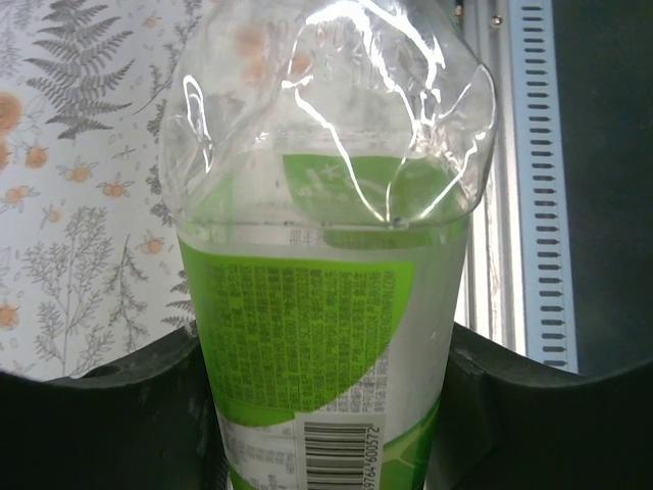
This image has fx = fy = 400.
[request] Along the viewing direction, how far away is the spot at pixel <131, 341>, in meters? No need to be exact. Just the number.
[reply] 0.33
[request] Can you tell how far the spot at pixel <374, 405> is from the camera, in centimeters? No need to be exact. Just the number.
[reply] 7
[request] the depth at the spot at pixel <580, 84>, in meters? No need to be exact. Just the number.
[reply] 0.36
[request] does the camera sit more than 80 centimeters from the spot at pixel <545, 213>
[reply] no
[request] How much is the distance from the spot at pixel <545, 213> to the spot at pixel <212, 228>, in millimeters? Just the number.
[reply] 345
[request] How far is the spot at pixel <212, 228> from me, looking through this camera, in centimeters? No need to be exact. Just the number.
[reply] 6
